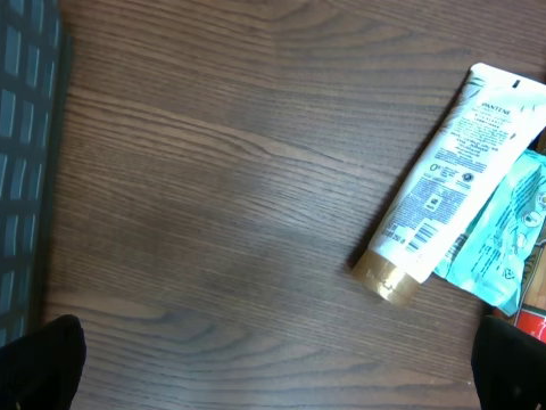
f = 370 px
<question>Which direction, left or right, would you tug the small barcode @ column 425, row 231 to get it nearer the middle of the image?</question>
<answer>left</answer>
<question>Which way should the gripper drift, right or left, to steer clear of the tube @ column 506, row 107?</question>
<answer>left</answer>
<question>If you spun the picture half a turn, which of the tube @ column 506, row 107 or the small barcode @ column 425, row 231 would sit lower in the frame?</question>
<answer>the tube</answer>
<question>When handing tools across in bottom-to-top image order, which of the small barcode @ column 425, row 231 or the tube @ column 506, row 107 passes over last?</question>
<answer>the tube</answer>
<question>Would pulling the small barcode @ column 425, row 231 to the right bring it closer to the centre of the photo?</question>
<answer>no</answer>
